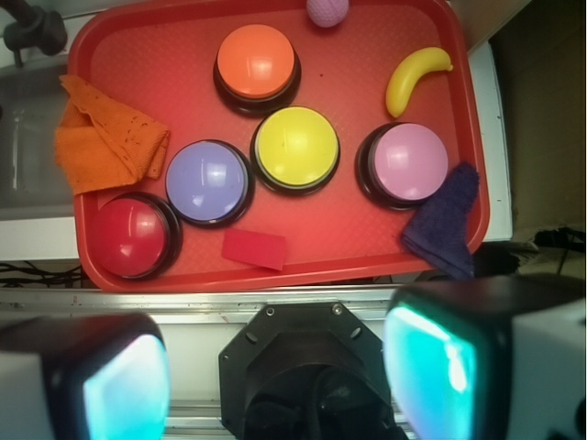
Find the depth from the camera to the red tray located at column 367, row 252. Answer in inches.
About 11.9 in from the camera.
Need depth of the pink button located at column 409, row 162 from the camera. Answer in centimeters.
26.9 cm.
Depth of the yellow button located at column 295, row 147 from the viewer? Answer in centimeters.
The yellow button located at column 295, row 147 sits about 27.0 cm away.
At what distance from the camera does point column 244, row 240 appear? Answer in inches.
About 11.5 in.
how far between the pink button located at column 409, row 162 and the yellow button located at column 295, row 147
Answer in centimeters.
My estimate is 10.3 cm.
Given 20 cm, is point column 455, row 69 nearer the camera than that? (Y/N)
N
